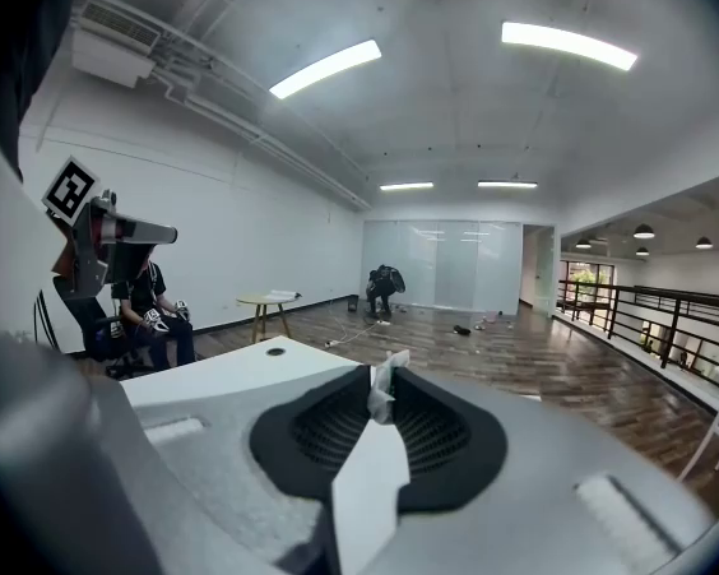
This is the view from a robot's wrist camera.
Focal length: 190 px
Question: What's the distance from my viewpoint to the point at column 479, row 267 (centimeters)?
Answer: About 371.2 cm

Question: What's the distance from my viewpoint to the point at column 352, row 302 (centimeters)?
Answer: About 391.6 cm

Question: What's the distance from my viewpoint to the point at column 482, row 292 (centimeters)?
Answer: About 372.5 cm

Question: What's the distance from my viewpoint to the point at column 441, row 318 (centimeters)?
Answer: About 342.2 cm

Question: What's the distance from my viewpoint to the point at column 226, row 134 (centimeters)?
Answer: About 188.7 cm

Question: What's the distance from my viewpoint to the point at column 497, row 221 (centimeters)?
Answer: About 343.6 cm

